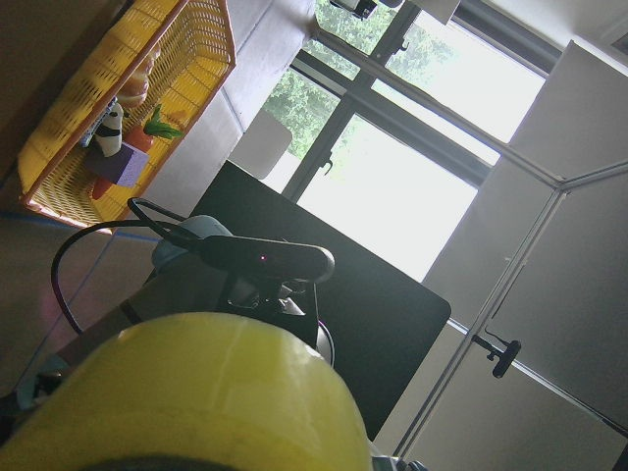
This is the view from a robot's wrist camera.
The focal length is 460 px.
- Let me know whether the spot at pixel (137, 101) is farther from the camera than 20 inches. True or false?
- true
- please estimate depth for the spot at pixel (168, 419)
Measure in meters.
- 0.161 meters
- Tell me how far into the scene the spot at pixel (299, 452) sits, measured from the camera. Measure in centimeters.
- 16.3 centimeters
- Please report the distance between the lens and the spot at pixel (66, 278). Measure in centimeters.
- 88.4 centimeters
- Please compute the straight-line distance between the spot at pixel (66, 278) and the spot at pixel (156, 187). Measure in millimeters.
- 273 millimeters
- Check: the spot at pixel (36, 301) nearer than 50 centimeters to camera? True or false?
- false
